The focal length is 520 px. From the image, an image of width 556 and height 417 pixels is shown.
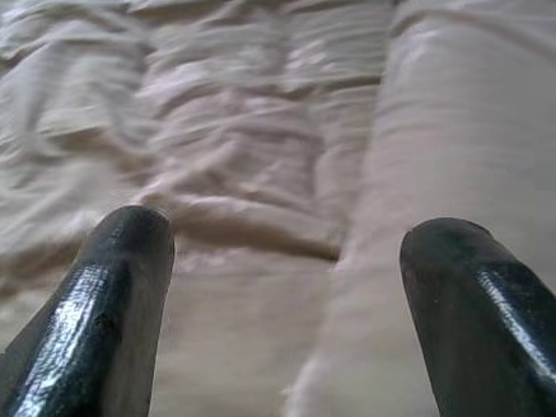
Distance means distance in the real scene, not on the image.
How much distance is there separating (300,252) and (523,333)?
22.2 cm

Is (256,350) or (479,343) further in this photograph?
(256,350)

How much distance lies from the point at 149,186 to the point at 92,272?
0.24 m

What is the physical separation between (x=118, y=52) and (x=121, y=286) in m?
0.37

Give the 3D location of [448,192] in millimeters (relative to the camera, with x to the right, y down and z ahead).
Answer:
(67, -6, 203)

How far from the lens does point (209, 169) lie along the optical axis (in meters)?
0.32

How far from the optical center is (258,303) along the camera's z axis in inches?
10.43

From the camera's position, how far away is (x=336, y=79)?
388 mm

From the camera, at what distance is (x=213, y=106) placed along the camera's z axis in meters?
0.36

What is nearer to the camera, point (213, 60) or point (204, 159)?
point (204, 159)

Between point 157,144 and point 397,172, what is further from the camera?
point 157,144

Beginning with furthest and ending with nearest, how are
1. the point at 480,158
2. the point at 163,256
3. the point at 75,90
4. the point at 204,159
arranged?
the point at 75,90, the point at 204,159, the point at 480,158, the point at 163,256

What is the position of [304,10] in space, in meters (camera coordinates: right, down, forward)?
(0.023, -0.172, 0.441)

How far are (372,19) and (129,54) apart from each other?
0.20 meters

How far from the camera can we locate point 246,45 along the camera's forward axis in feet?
1.35

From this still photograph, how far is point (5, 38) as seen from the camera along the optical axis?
402 mm

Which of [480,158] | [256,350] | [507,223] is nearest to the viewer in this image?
[507,223]

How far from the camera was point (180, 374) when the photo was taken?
23.8 centimetres

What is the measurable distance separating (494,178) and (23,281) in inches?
9.30

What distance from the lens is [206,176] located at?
314 millimetres

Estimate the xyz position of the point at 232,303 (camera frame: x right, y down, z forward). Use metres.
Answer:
(-0.024, 0.050, 0.265)

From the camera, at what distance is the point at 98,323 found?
0.204ft

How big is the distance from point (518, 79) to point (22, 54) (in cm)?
35.4
